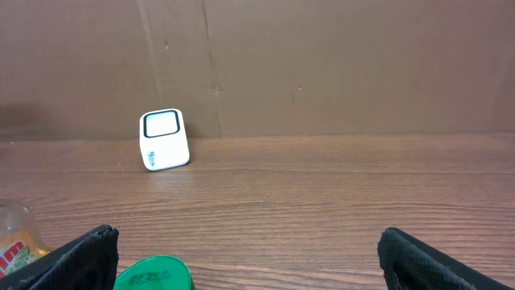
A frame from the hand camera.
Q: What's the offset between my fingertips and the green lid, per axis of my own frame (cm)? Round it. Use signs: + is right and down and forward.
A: (-8, 11, 7)
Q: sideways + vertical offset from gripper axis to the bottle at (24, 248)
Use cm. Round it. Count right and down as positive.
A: (-20, 11)
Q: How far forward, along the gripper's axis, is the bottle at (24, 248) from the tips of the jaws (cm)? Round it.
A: 10
